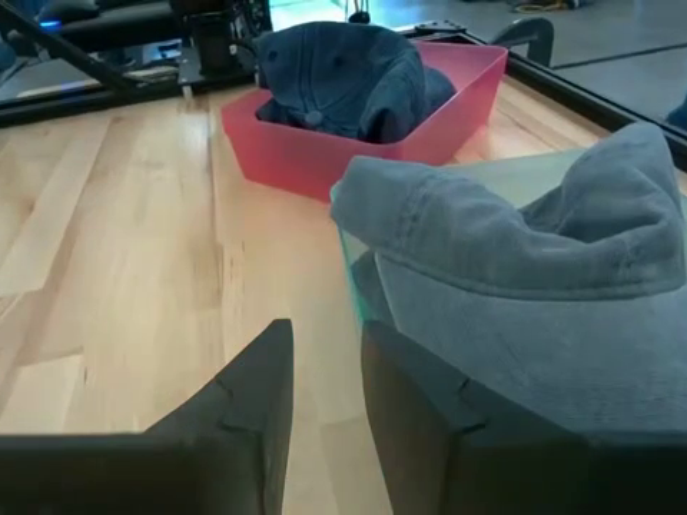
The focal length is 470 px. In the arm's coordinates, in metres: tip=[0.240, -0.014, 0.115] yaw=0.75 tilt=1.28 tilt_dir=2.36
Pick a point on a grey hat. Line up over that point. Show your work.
Grey hat: pixel (534, 272)
Where the gripper would land: below the image
Offset right in the image ≈ 0.081 m
Offset up in the image ≈ 0.064 m
Image right, in the arm's axes = (cos(yaw), sin(yaw)) = (cos(0.75), sin(0.75)) = (0.732, 0.682)
Image up, in the arm's axes = (-sin(yaw), cos(yaw)) = (-0.682, 0.732)
Move = offset right × image right + offset up × image up = 0.081 × (0.732, 0.682) + 0.064 × (-0.682, 0.732) = (0.016, 0.102) m
New position = tip + move = (0.240, -0.014) + (0.016, 0.102) = (0.256, 0.088) m
Distance to move = √(0.016² + 0.102²) = 0.103 m
Lined up already (within 0.02 m)? 0.103 ≥ 0.02, so no
